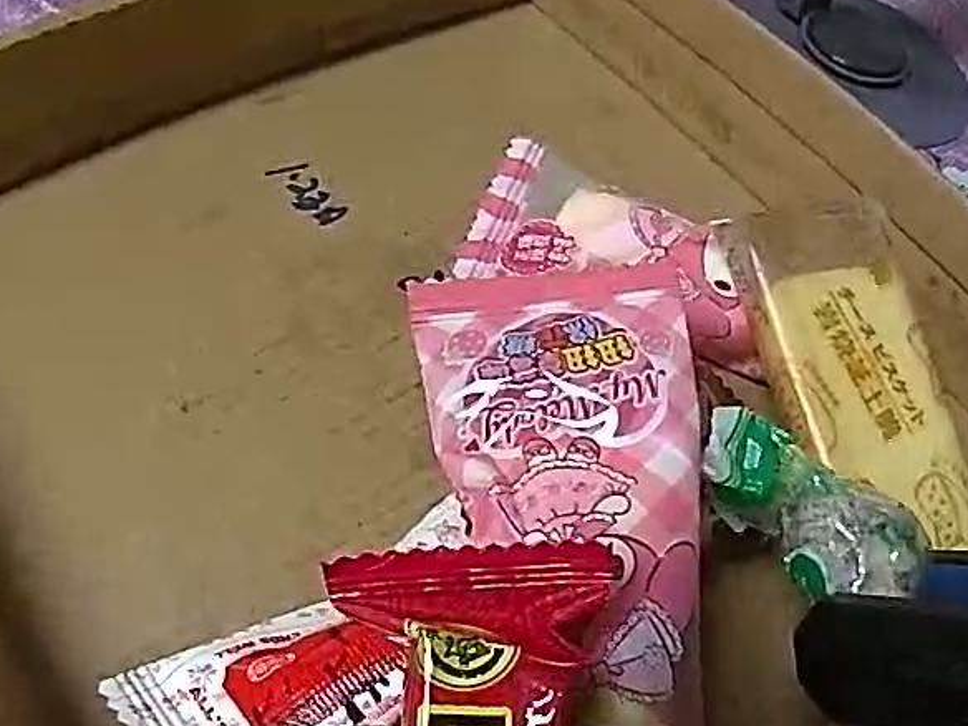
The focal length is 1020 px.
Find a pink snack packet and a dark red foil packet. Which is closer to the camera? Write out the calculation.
Pink snack packet: pixel (541, 219), depth ~ 19.8 cm
Dark red foil packet: pixel (494, 624), depth ~ 12.1 cm
Compare the depths: 12.1 < 19.8
Answer: dark red foil packet
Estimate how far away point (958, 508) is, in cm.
18.0
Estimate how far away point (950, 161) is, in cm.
26.2
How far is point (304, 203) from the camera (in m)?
0.222
